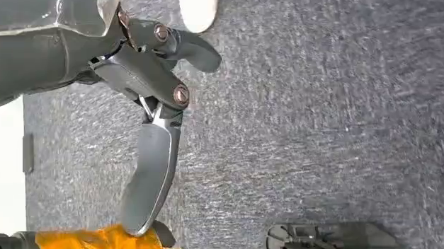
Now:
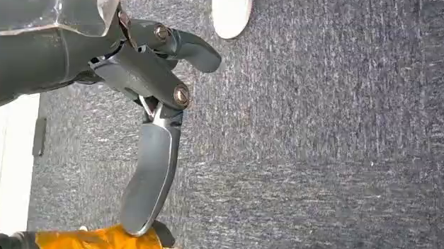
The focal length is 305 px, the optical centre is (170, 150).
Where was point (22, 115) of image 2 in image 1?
[8, 134]
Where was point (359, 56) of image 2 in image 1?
[321, 33]
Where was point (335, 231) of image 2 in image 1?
[322, 197]
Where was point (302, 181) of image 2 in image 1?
[286, 155]
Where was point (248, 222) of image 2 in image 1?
[242, 202]
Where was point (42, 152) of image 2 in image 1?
[33, 168]
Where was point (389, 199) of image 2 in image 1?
[367, 159]
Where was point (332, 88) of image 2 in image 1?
[301, 65]
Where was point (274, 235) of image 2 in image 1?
[267, 211]
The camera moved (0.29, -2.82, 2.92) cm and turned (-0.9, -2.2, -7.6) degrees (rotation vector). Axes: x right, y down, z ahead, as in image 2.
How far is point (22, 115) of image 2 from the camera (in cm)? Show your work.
Same point in image 1: (8, 134)
Lens distortion: small
Without the rotation = (8, 134) rotated by (0.9, 2.2, 7.6) degrees = (26, 109)
Disparity in y = 109 - 115 = -6 px, too small to triangulate
Estimated depth ≈ 134.6 cm
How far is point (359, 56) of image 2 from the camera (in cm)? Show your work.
Same point in image 1: (321, 33)
Lens distortion: small
Without the rotation = (321, 33) rotated by (0.9, 2.2, 7.6) degrees = (352, 47)
Disparity in y = 47 - 56 = -9 px, too small to triangulate
Estimated depth ≈ 59.2 cm
